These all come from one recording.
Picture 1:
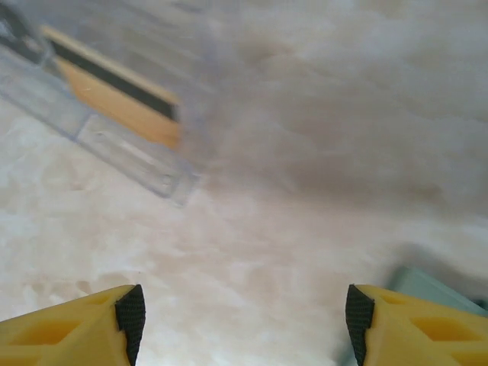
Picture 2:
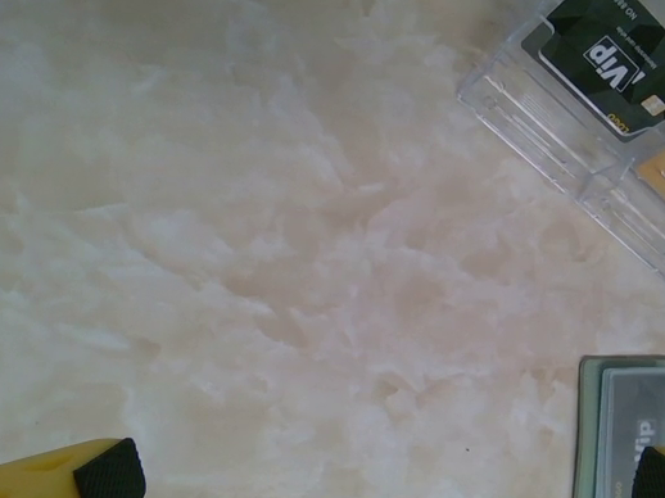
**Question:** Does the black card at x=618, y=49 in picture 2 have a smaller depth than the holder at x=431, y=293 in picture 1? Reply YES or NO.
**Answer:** NO.

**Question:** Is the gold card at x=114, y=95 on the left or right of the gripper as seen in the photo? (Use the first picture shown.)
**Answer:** Left.

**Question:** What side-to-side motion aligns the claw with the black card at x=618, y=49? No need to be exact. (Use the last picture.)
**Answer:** 12 cm to the right.

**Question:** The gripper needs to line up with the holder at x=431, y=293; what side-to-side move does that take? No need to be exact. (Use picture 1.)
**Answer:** 11 cm to the right.

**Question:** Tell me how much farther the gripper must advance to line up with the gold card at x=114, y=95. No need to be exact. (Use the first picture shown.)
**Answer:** Around 10 cm.

